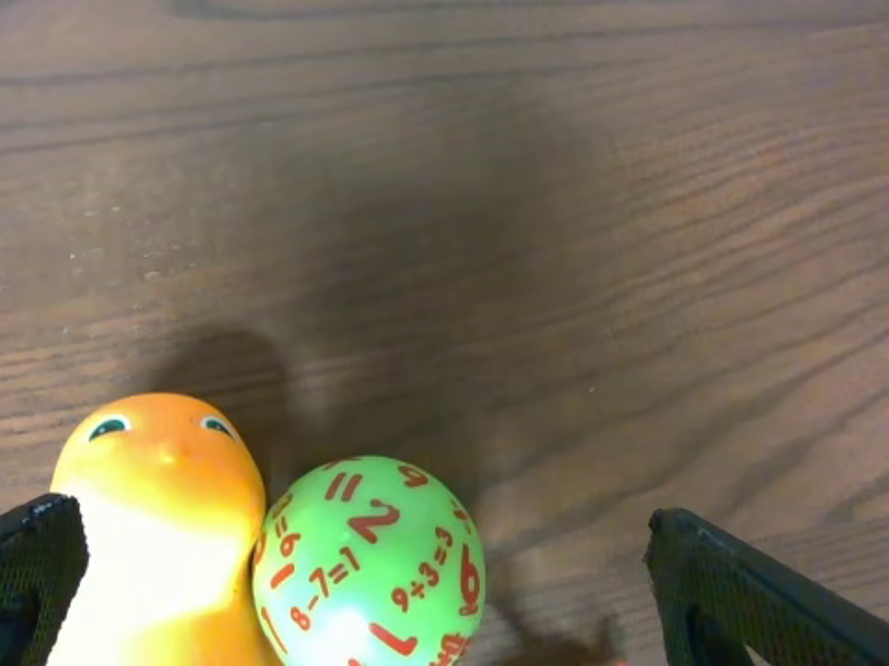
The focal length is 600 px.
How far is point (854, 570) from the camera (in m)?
0.204
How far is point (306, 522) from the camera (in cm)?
15.6
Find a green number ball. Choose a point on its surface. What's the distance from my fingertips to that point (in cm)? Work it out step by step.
Where the fingertips would meet: at (360, 550), depth ≈ 9.5 cm
Green number ball: at (371, 563), depth ≈ 14.6 cm
Forward = object depth − fingertip depth = 14.6 − 9.5 = 5.1 cm
Right of the fingertips ≈ 0.3 cm
Down from the fingertips ≈ 2.2 cm
Distance = √(forward² + right² + down²) = √(5.1² + 0.3² + 2.2²) = 5.6 cm
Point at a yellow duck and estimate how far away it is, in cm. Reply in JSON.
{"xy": [160, 528], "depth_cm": 15.1}
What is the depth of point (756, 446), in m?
0.215
